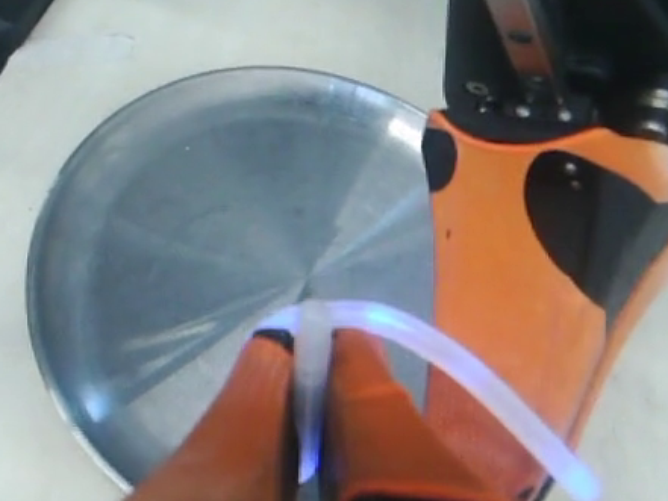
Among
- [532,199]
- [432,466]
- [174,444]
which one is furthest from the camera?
[174,444]

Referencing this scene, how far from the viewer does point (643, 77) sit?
177mm

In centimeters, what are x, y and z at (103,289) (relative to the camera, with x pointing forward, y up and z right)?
(35.1, -1.8, -10.8)

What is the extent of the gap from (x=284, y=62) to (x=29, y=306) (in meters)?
0.226

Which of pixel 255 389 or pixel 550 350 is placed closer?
pixel 255 389

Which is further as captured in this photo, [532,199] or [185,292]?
[185,292]

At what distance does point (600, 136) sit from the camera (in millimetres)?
175

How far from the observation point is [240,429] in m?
0.087

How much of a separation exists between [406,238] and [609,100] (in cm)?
23.8

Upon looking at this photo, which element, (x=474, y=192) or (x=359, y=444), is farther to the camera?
(x=474, y=192)

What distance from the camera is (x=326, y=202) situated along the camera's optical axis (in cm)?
41.5

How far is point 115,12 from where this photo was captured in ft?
1.492

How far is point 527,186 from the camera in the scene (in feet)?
0.595

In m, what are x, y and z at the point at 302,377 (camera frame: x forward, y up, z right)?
(0.100, -0.017, -0.004)

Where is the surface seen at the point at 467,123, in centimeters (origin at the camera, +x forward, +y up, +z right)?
(18.7, 3.2, 3.4)

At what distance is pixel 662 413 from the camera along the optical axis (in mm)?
410

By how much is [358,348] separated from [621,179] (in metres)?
0.097

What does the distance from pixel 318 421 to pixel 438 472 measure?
0.023 m

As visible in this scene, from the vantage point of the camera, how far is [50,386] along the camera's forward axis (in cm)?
31.2

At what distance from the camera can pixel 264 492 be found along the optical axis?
0.248 ft

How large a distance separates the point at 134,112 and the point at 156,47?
66 mm

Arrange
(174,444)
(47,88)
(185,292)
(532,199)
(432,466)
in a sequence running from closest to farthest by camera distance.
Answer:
(432,466), (532,199), (174,444), (185,292), (47,88)
